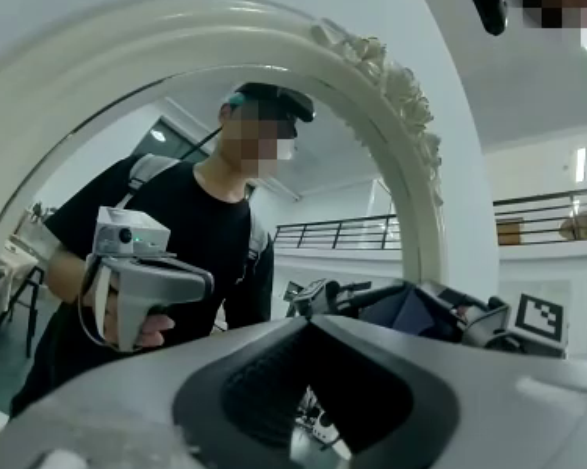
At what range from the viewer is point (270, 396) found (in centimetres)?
8.7

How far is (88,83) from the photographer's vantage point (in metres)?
0.080

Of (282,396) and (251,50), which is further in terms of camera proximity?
(251,50)

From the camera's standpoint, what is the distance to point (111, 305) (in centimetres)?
20.4

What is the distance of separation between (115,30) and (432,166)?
0.368m

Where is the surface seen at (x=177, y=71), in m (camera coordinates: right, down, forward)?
(-0.077, -0.104, 0.122)

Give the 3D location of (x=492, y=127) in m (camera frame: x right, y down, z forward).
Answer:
(3.304, -1.658, 2.930)

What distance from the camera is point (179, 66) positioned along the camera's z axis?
11.9cm

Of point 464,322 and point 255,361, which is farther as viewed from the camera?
point 464,322

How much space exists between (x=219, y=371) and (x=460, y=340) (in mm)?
253

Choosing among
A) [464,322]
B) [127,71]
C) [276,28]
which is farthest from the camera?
[464,322]

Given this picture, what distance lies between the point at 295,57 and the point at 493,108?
4.499m

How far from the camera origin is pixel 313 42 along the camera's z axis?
16.5cm

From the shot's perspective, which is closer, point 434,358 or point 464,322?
point 434,358

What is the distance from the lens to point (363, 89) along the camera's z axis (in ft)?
0.745

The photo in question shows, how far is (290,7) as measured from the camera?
149 mm

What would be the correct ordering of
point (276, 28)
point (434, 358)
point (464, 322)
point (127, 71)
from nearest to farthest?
1. point (434, 358)
2. point (127, 71)
3. point (276, 28)
4. point (464, 322)

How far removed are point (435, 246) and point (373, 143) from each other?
182mm

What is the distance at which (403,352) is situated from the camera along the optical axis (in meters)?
0.075

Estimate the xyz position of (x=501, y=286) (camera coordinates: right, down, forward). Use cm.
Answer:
(324.0, 94.2, 301.5)

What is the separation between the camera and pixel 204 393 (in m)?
0.058

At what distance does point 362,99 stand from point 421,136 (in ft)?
0.344

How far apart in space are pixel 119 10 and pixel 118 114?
0.063 m
